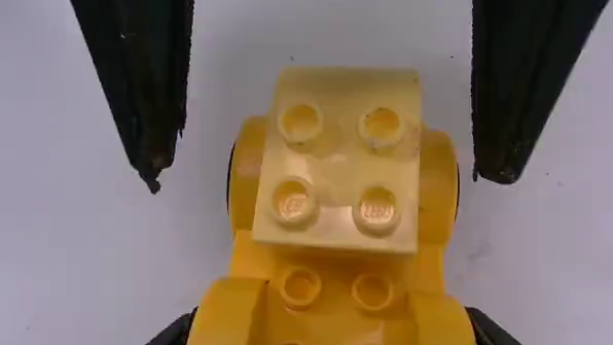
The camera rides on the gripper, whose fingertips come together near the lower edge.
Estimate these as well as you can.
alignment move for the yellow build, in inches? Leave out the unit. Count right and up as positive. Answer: 0.0, 0.4
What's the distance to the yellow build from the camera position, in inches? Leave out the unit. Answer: 3.3
